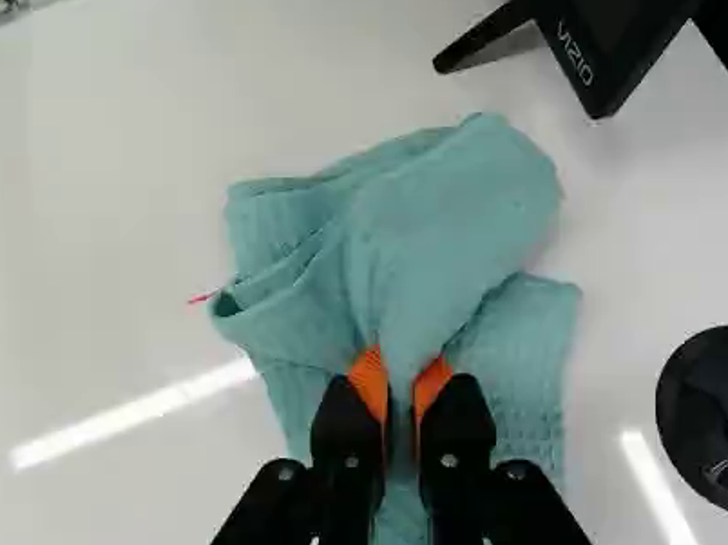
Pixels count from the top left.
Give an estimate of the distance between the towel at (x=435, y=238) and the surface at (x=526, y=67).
approx. 14.9 cm

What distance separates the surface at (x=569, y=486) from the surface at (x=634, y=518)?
approx. 3.2 cm

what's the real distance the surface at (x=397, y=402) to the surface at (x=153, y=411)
approx. 14.1 cm

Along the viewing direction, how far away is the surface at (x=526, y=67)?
approx. 25.2 cm

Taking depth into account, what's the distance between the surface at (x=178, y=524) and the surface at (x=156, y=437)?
approx. 4.2 cm

